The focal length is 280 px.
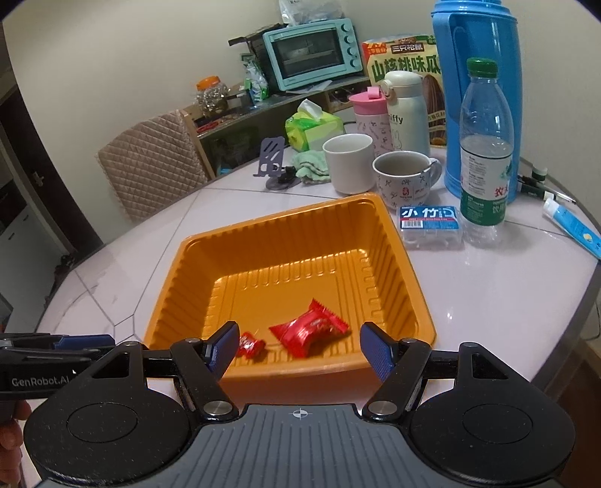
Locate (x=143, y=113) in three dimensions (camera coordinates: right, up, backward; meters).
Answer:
(-0.772, 0.718, -1.089)

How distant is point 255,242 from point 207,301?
4.04 inches

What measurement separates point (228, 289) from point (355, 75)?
128.0 cm

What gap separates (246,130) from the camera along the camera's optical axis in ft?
4.514

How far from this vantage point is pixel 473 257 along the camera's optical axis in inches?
12.02

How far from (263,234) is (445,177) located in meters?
0.315

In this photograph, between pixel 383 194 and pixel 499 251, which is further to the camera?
pixel 383 194

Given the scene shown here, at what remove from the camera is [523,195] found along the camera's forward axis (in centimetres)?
35.2

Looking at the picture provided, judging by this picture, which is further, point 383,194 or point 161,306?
point 383,194

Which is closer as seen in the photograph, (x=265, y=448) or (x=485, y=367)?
(x=265, y=448)

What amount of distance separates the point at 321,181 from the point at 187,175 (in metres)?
0.865

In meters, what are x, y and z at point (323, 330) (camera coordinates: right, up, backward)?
(0.023, -0.068, -0.266)

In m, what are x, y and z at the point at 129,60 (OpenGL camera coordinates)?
(-0.824, 0.959, -0.905)

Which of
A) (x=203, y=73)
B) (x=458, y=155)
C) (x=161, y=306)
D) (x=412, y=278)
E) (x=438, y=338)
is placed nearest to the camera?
(x=412, y=278)

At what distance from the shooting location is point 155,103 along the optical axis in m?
1.085

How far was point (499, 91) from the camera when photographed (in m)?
0.186

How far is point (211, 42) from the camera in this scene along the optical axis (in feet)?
3.363

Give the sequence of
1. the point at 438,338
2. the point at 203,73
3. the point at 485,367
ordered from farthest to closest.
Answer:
1. the point at 203,73
2. the point at 438,338
3. the point at 485,367

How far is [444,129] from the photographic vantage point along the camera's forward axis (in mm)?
486

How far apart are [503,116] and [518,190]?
23.0 centimetres

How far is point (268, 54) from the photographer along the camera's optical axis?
0.963 m

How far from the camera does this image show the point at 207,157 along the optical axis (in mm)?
1057

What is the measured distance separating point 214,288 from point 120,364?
1.038ft
